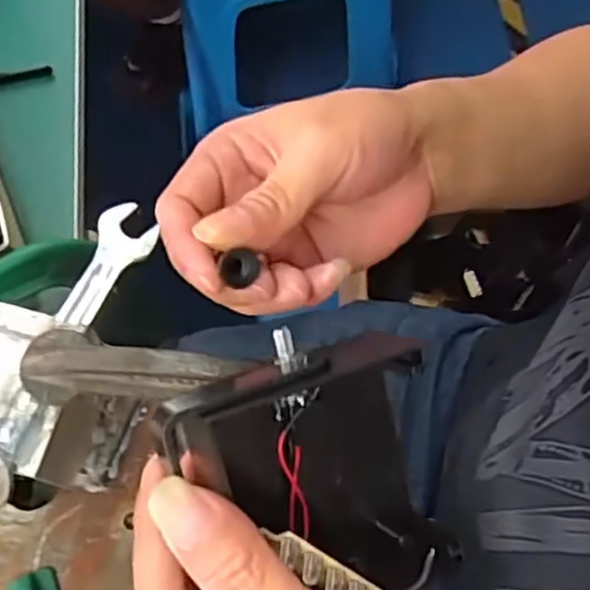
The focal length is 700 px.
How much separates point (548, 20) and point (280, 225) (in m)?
1.466

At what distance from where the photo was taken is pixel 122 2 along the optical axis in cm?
102.1

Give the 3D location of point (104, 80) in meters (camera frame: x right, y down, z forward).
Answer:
(-0.316, -0.351, 1.157)

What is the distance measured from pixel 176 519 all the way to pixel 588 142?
1.012 ft

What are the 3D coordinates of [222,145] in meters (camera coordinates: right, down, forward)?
(-0.030, -0.060, 0.286)

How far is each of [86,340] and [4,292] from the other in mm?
133

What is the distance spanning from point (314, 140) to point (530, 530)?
0.776 feet

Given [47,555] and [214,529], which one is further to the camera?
[47,555]

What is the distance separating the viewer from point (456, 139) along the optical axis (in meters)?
0.326

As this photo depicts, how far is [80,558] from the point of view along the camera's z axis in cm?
36.9

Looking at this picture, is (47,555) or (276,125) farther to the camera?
(47,555)

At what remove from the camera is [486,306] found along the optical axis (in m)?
1.152

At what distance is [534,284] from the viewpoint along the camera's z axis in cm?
112.9

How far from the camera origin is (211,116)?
1.180 meters

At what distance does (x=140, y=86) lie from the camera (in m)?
1.184

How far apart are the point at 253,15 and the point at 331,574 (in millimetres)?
920

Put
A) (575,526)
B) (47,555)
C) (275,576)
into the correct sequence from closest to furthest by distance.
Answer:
(275,576) < (575,526) < (47,555)

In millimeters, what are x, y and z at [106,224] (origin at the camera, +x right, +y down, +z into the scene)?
(-93, -34, 344)

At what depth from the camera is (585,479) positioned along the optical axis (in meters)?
0.320

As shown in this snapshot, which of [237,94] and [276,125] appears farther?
[237,94]

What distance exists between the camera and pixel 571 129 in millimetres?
376

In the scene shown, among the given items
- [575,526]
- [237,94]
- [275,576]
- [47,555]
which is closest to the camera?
[275,576]

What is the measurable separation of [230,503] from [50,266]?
266 millimetres
